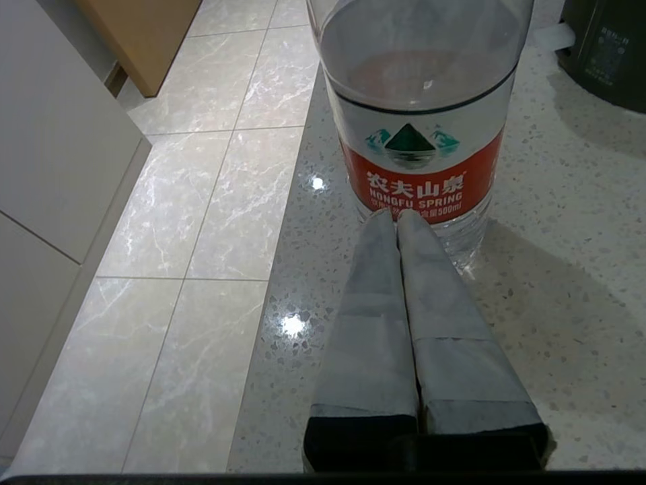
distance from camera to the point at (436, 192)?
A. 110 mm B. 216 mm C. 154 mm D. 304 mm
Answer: C. 154 mm
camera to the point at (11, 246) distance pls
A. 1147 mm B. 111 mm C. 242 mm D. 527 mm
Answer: A. 1147 mm
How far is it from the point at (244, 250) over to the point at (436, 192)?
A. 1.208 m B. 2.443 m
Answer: A. 1.208 m
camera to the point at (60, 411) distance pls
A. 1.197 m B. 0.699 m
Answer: A. 1.197 m
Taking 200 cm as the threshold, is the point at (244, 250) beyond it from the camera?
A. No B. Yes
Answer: A. No
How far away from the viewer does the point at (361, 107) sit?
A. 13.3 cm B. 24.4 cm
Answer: A. 13.3 cm
